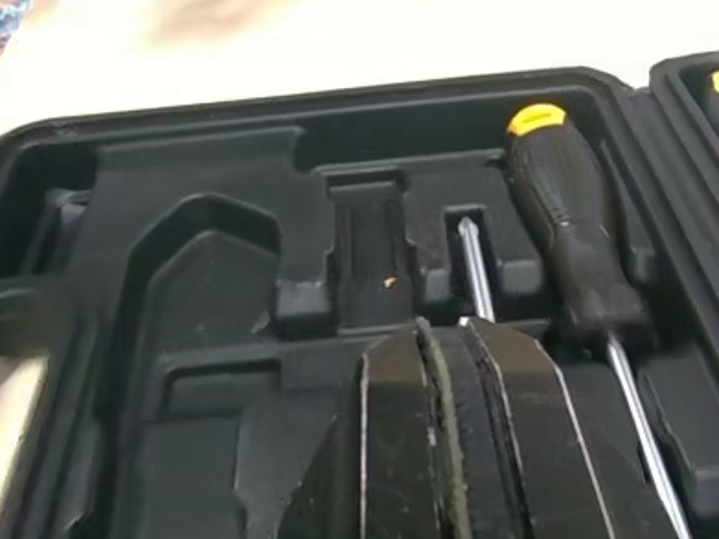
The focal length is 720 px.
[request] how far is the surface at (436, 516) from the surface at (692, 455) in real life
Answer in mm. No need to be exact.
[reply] ~95 mm
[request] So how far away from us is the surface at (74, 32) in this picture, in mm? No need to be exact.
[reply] ~328 mm
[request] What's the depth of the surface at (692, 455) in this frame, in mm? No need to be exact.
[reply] ~134 mm
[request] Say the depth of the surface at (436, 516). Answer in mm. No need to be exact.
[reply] ~60 mm
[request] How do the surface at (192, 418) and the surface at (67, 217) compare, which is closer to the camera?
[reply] The surface at (192, 418)
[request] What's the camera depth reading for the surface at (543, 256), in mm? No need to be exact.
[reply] ~176 mm
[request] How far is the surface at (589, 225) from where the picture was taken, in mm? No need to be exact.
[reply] ~174 mm
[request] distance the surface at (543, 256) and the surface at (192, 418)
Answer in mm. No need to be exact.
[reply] ~91 mm
